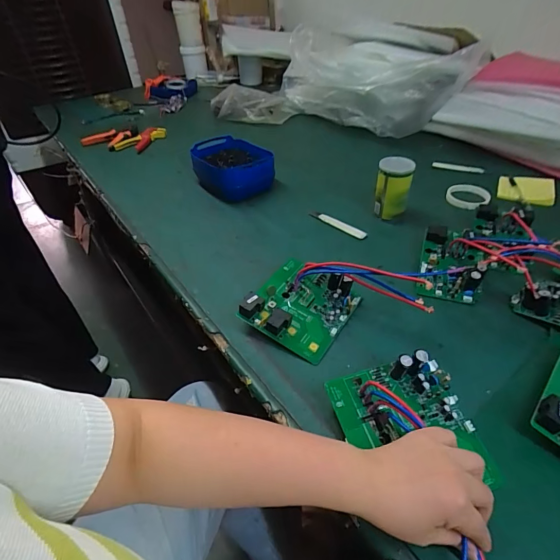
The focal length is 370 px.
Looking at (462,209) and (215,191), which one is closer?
(462,209)

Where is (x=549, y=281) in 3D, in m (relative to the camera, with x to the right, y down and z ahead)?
(0.419, 0.002, 0.567)

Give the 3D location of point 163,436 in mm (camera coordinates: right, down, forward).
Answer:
(-98, 131, 306)

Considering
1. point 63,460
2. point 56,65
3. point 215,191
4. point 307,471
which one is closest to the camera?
point 63,460

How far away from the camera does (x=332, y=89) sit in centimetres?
110.1

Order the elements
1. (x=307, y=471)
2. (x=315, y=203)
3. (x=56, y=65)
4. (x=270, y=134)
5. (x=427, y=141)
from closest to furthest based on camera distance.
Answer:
(x=307, y=471) → (x=315, y=203) → (x=427, y=141) → (x=270, y=134) → (x=56, y=65)

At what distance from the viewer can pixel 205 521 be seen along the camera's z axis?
0.532 m

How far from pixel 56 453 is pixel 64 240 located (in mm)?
1959

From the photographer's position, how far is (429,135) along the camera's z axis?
1033 millimetres

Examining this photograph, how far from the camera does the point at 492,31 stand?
0.983 metres

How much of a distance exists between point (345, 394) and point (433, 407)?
101 mm

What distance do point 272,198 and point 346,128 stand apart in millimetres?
462

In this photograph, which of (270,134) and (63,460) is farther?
(270,134)

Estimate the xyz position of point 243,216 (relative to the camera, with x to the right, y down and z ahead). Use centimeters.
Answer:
(-7.8, -13.5, 77.9)

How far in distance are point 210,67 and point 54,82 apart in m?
0.730

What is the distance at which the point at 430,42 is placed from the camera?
1.037 m

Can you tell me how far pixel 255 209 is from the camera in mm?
817

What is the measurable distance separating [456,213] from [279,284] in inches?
17.54

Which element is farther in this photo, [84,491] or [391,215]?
[391,215]

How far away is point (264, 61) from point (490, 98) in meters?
1.015

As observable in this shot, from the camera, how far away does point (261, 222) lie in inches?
29.72

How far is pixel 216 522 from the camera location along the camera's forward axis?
1.862 feet

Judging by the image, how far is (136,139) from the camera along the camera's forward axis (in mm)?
1157
